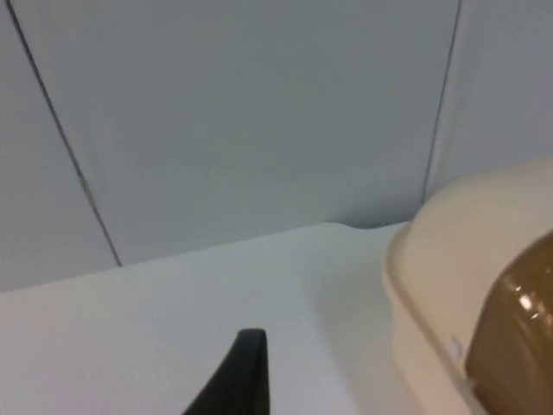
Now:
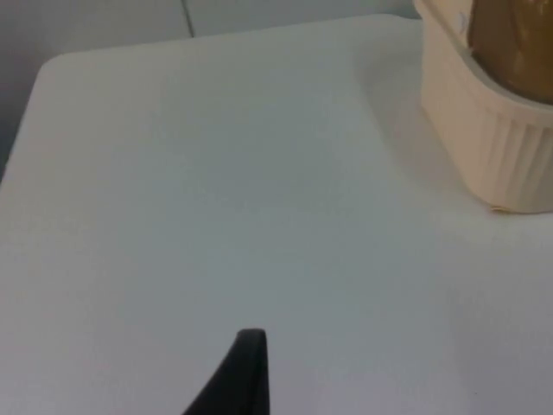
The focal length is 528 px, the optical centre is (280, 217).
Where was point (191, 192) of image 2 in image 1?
out of view
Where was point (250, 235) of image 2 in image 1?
out of view
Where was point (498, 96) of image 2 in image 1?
out of view
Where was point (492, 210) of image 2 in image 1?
out of view
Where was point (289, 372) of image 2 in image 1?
out of view
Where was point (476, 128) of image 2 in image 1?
out of view
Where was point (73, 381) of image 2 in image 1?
out of view
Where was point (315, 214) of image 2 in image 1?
out of view
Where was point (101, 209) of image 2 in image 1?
out of view
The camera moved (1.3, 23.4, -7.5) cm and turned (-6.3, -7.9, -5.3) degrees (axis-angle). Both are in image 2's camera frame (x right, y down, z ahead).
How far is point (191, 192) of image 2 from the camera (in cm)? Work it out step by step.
Same point in image 1: out of view, so can't triangulate
Depth ≈ 54.7 cm
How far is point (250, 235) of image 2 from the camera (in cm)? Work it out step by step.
Same point in image 1: out of view, so can't triangulate
Depth ≈ 50.0 cm
